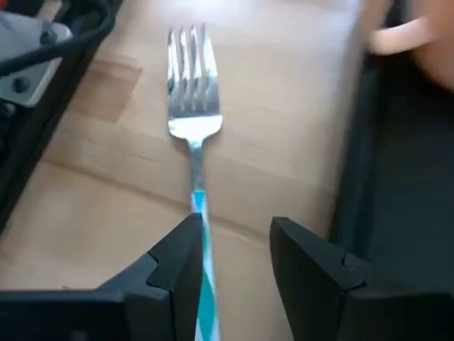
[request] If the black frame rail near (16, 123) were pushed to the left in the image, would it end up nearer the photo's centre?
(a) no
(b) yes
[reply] (a)
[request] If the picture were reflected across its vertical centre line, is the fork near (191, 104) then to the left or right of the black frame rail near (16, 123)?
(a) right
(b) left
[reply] (b)
